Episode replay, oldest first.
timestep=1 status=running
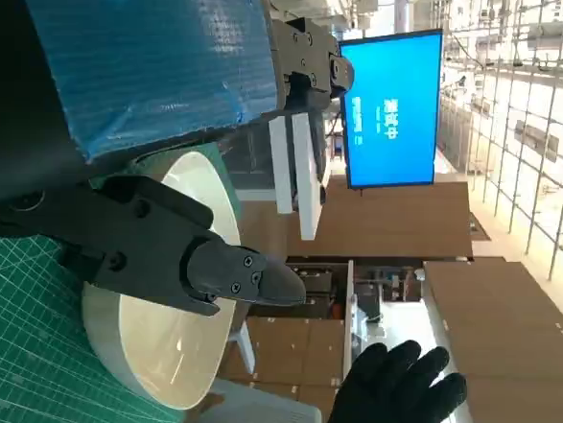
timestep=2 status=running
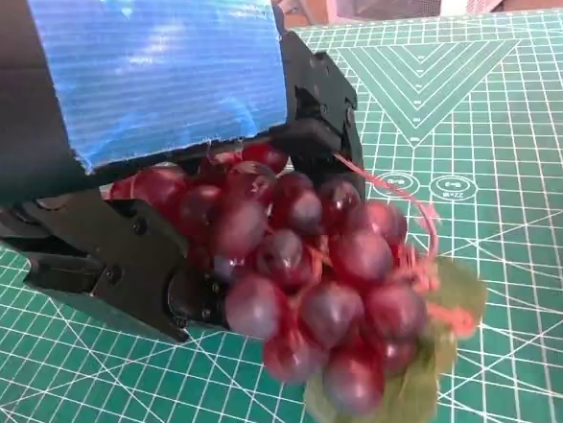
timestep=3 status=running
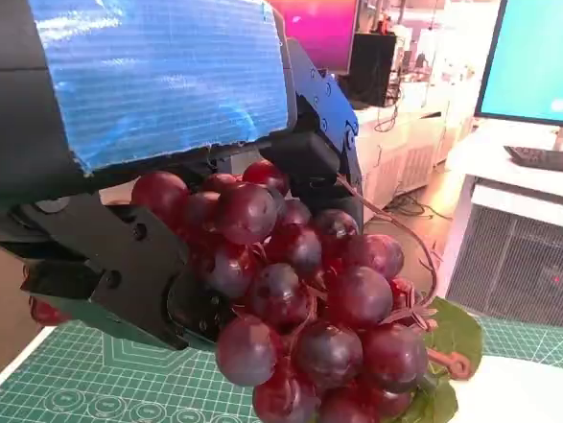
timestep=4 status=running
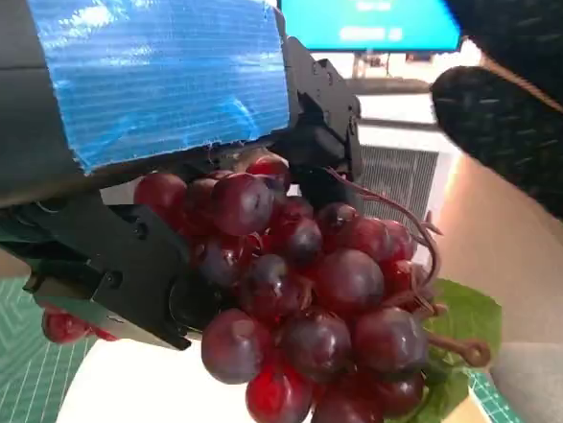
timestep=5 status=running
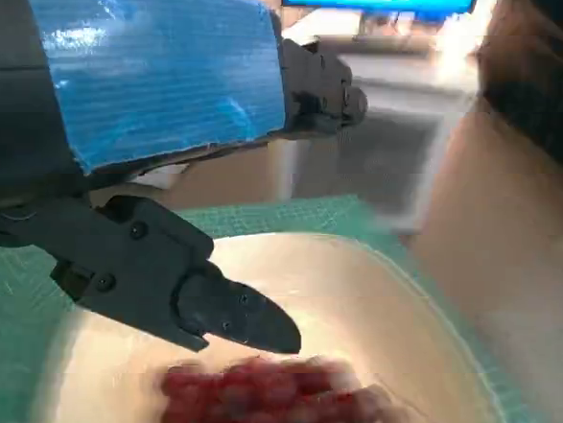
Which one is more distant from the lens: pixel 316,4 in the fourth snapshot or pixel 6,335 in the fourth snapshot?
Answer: Pixel 316,4 in the fourth snapshot
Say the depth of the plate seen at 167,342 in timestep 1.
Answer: ~41.5 cm
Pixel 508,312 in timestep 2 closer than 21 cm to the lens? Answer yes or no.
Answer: Yes
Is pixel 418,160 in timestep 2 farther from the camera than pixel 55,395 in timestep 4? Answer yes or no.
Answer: No
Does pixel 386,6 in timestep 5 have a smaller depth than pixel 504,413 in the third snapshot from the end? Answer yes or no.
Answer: No
